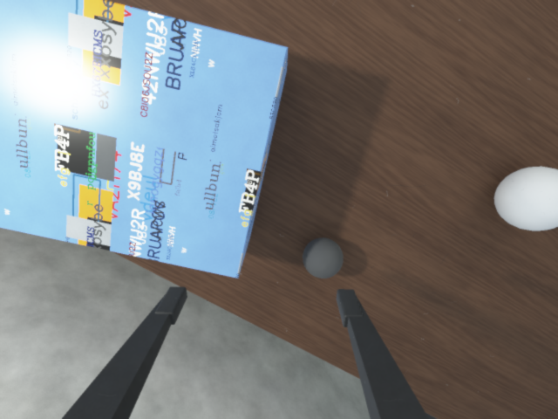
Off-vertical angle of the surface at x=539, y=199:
53°
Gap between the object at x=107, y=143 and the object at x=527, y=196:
21 cm
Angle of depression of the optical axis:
73°
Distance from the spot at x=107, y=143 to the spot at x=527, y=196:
32 cm
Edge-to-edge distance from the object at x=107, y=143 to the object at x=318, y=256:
6 cm
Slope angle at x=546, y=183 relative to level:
48°
